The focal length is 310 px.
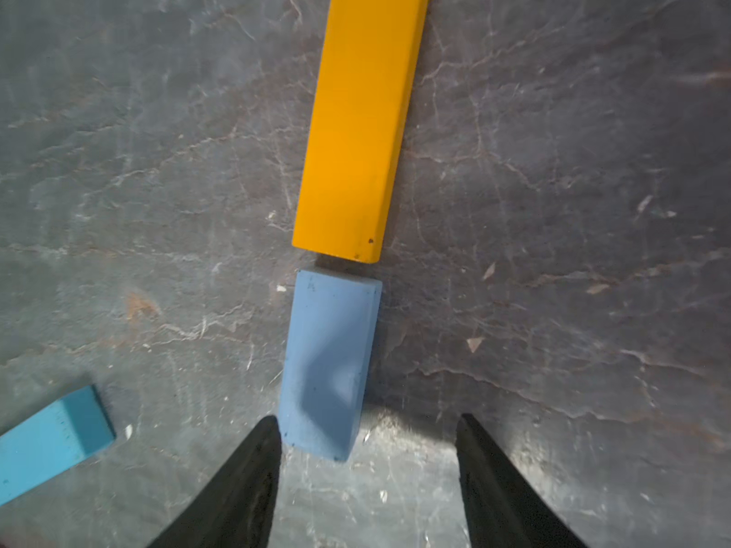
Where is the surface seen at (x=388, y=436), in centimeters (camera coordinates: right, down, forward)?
(0.9, 5.8, 12.0)

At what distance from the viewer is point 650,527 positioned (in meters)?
0.100

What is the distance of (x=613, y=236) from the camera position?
0.315ft

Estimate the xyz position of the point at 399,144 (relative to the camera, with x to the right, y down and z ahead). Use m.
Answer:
(0.012, -0.041, 0.102)

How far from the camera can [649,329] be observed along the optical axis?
0.095m

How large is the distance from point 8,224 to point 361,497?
8.55 inches

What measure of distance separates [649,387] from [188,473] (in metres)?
0.186

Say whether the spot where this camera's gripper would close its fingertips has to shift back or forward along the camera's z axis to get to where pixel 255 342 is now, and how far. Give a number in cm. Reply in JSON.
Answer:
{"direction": "forward", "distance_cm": 3.5}

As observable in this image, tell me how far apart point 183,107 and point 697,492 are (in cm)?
22.5

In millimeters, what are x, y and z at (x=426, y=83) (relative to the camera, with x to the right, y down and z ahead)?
(21, -62, 105)

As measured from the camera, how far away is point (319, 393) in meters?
0.109

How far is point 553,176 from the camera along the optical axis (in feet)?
0.323

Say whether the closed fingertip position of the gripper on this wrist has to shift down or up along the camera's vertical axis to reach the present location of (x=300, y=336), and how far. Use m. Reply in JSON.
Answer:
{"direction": "up", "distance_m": 0.028}

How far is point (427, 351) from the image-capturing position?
0.371 ft

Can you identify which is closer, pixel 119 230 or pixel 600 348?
pixel 600 348

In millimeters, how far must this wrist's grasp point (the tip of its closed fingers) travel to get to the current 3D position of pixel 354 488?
43

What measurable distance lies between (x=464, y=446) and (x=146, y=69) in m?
0.186

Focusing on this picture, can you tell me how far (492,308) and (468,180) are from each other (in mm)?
42

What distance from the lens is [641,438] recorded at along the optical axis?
3.86 inches

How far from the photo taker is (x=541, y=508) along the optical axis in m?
0.061

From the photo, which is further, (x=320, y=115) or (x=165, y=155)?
(x=165, y=155)

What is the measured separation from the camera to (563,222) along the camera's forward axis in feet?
0.325

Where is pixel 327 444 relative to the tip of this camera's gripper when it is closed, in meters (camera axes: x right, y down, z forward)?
(-0.015, 0.008, 0.013)

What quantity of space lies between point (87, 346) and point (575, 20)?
23.9 cm

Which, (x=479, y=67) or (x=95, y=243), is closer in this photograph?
(x=479, y=67)
